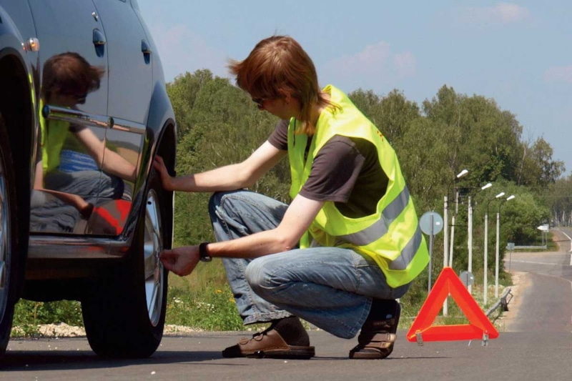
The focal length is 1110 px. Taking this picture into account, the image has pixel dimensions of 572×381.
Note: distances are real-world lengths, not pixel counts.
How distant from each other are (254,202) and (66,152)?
3.94ft

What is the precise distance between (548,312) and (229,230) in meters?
54.0

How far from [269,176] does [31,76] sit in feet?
176

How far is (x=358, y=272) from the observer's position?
490cm

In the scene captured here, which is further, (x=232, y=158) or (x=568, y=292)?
(x=568, y=292)

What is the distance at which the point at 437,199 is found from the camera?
68.4 meters

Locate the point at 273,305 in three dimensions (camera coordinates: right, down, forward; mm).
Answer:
(-57, 523, 5051)

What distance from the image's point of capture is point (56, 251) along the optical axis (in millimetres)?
4234

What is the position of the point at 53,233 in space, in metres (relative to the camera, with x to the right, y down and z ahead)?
(-0.88, 0.16, 4.18)

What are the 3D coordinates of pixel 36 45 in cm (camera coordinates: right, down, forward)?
(-86, -50, 382)

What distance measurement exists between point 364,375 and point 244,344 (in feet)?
3.65

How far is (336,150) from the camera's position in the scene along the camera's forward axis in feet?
15.5

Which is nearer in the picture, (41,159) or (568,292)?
(41,159)

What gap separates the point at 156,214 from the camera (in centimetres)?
542

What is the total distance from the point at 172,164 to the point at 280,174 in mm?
53936

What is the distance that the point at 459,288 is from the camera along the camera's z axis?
620cm

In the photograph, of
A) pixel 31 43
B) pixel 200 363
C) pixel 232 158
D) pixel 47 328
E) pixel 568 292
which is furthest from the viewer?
pixel 568 292

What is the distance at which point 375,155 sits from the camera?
4832 mm

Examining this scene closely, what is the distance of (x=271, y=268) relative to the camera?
15.8ft

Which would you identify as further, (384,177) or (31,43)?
(384,177)

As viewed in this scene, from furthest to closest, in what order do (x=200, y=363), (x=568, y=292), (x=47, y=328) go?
1. (x=568, y=292)
2. (x=47, y=328)
3. (x=200, y=363)

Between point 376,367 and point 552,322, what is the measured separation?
46552mm

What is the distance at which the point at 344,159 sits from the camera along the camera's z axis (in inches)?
187
